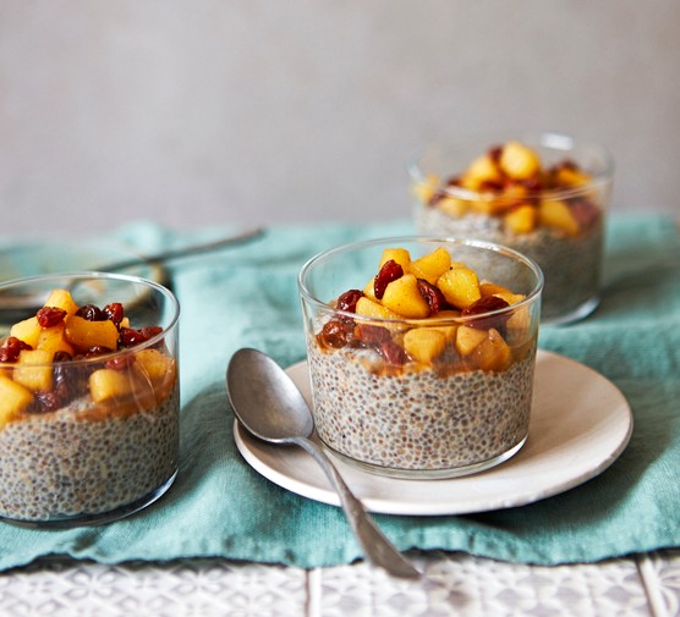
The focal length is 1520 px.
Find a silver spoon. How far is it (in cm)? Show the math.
Location: (295, 427)
Edge pixels: (234, 356), (405, 576)
Span in pixels = sqrt((405 - 234)^2 + (576 - 356)^2) = 279 px
Real span ≈ 10.8 cm
Depth = focal length * real span / span in pixels = 1520 * 10.8 / 279 = 58.8 cm
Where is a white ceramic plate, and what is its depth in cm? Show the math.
Location: (524, 479)
Edge pixels: (263, 475), (630, 428)
Span in pixels = sqrt((630 - 263)^2 + (475 - 428)^2) = 370 px
Real span ≈ 13.5 cm
Depth = focal length * real span / span in pixels = 1520 * 13.5 / 370 = 55.5 cm
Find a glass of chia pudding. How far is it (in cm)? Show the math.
Location: (421, 352)
Edge pixels: (391, 240), (453, 477)
Span in pixels = sqrt((453 - 391)^2 + (477 - 240)^2) = 245 px
Real span ≈ 8.8 cm
Depth = focal length * real span / span in pixels = 1520 * 8.8 / 245 = 54.6 cm
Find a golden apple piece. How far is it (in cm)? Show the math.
Location: (91, 332)
Edge pixels: (65, 329), (118, 337)
Span in pixels = sqrt((118 - 65)^2 + (337 - 329)^2) = 54 px
Real span ≈ 1.9 cm
Depth = focal length * real span / span in pixels = 1520 * 1.9 / 54 = 53.5 cm
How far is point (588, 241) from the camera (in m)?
0.74
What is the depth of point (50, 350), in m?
0.54
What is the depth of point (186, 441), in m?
0.59
